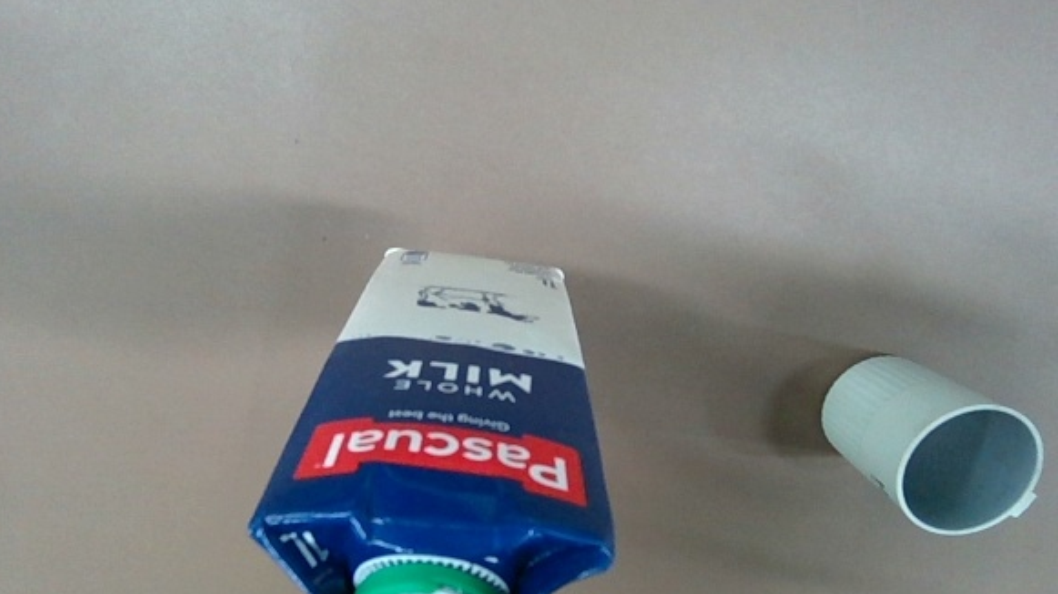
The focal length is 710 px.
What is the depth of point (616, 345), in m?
0.463
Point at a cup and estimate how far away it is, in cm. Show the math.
Location: (951, 454)
Edges: (901, 507), (959, 386)
Apparent size = sqrt((959 - 901)**2 + (507 - 386)**2) = 134 px
Physical size ~ 8.4 cm
Depth = focal length * physical size / apparent size = 710 * 8.4 / 134 = 44.5 cm
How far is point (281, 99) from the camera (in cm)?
40.5
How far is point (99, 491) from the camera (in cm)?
48.4
